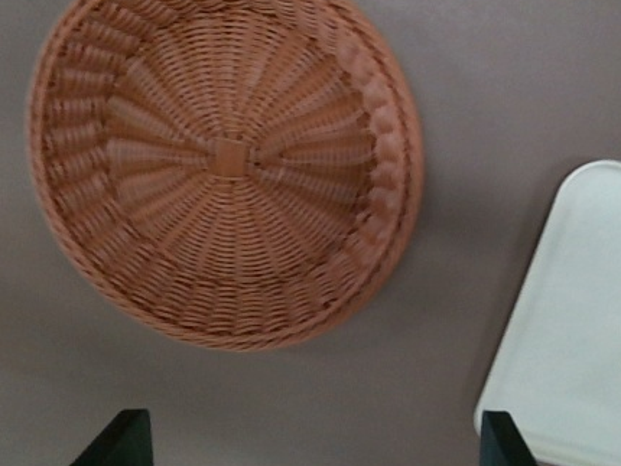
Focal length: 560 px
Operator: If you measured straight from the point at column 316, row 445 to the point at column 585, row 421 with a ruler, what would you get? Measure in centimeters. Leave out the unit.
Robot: 24.4
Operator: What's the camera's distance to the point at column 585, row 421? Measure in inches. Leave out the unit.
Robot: 18.4
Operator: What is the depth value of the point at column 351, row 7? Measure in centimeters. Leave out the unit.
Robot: 35.9
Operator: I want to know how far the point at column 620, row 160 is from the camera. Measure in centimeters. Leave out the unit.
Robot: 40.7
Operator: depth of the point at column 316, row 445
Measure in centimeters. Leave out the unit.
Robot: 52.6
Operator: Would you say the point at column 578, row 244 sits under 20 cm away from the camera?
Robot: No.
